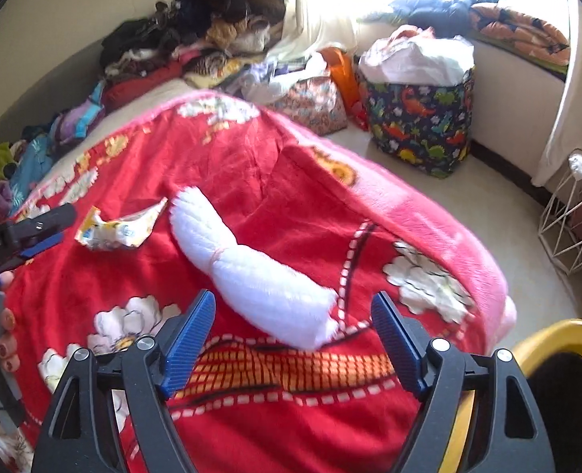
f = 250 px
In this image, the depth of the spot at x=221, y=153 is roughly 27.8 cm.
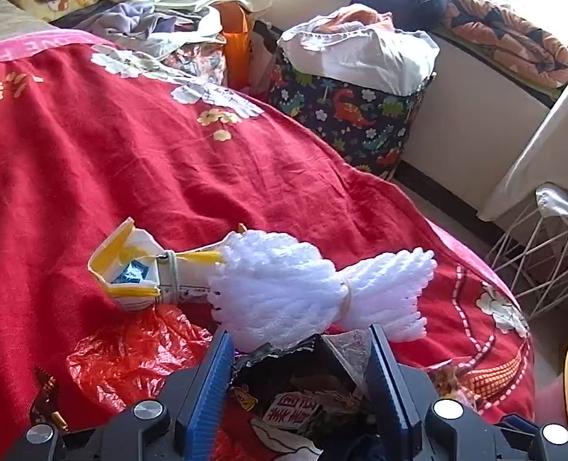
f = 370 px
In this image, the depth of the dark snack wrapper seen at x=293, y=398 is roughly 12.3 cm.
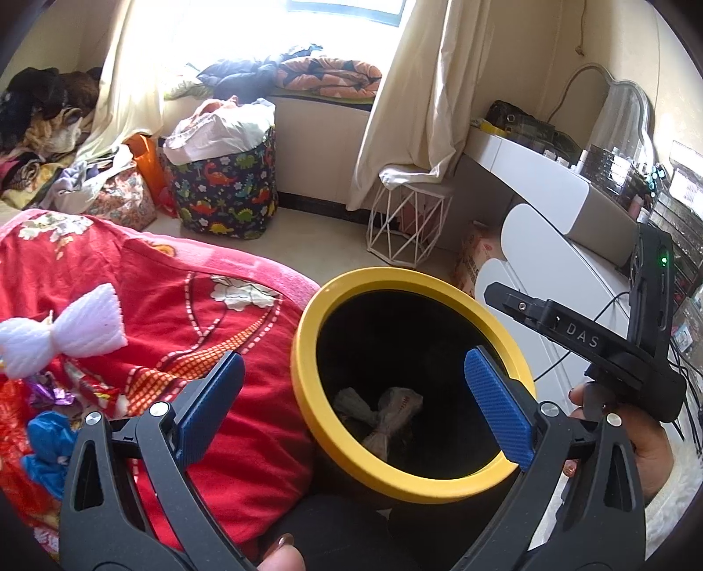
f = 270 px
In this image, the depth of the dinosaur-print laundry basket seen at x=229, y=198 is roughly 102.0 cm.
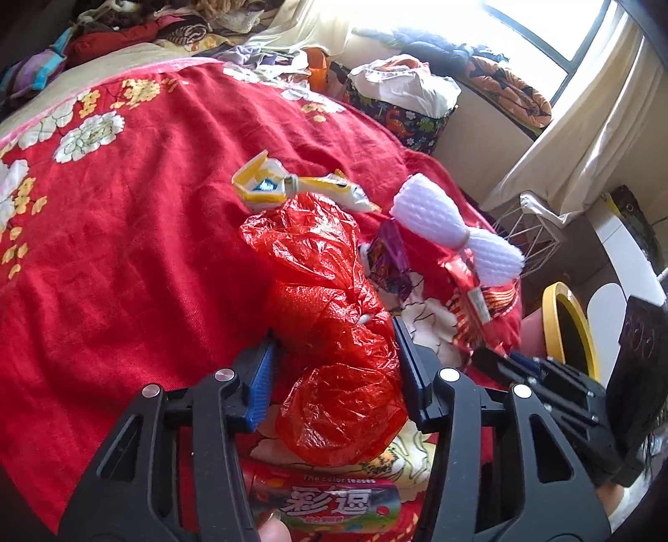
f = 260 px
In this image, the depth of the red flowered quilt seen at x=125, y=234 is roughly 12.7 cm.
